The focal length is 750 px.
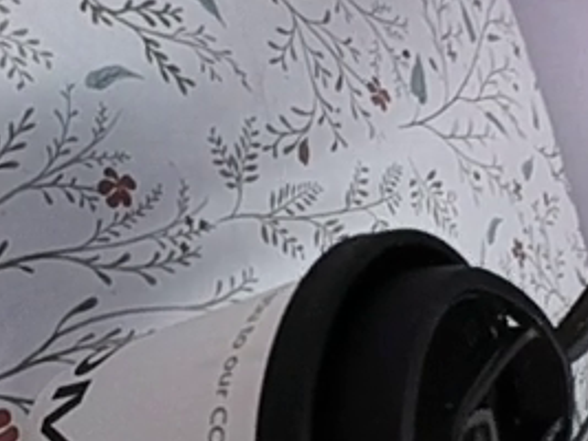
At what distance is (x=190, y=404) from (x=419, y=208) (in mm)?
265

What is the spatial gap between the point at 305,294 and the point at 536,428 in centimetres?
6.3

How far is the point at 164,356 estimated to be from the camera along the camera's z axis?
0.493 ft

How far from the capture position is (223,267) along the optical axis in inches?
10.33

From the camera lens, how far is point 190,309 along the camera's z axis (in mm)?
247

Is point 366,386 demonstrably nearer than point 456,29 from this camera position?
Yes

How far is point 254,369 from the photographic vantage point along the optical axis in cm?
12.2

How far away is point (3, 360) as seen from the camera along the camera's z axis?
0.622ft

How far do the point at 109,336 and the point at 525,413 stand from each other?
12.6cm

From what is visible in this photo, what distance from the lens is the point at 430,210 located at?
0.389 meters

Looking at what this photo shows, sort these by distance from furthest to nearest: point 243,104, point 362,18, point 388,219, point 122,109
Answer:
point 362,18
point 388,219
point 243,104
point 122,109

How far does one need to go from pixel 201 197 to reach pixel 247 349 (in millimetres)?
141

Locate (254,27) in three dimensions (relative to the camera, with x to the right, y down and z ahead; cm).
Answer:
(-1.6, -8.1, 30.9)

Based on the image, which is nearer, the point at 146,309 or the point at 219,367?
the point at 219,367

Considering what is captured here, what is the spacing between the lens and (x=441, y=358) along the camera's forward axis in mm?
128

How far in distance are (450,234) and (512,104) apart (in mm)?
171

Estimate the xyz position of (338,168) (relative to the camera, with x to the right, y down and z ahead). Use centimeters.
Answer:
(2.0, -2.3, 33.2)

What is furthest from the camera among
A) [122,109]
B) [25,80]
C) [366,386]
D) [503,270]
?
[503,270]

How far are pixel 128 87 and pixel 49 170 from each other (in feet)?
0.156

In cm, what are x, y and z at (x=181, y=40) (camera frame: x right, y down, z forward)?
(-4.1, -6.7, 27.3)

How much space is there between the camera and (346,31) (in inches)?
14.45

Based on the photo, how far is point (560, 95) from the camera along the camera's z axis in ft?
2.006
